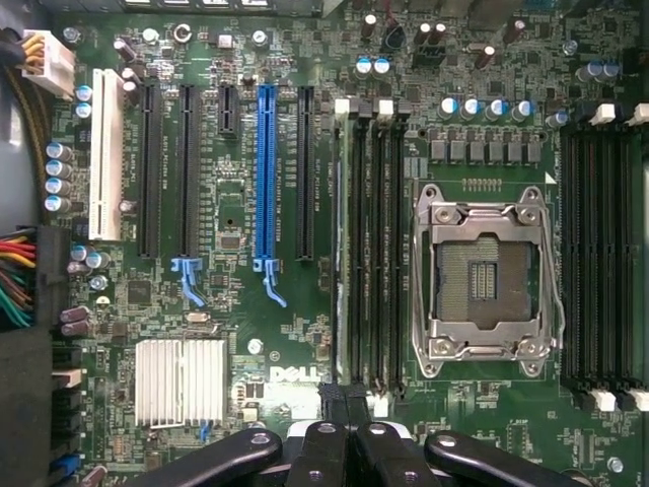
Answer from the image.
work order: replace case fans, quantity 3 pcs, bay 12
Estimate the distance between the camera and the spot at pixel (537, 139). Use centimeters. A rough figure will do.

22

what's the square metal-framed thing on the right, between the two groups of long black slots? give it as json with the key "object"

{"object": "cpu socket"}

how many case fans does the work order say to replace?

it says to replace 3 pcs.

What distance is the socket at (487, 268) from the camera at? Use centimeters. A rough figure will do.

22

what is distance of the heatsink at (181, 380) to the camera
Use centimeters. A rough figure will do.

20

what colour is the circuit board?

dark green

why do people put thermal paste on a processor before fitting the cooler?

it fills the tiny air gaps so heat moves into the cooler better.

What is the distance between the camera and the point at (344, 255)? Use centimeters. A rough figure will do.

21

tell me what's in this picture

a top-down view of a dell computer motherboard with expansion slots, memory slots, an empty cpu socket and a finned heatsink, with a black gripper reaching in from the bottom.

